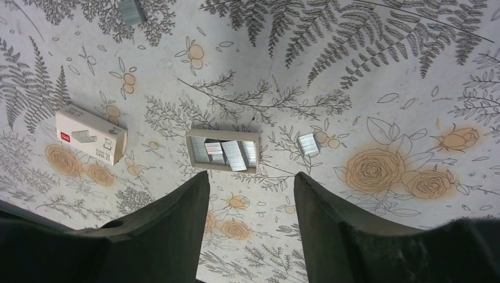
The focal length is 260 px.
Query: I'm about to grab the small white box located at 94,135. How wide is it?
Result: 0.034 m
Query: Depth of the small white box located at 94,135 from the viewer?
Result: 0.209 m
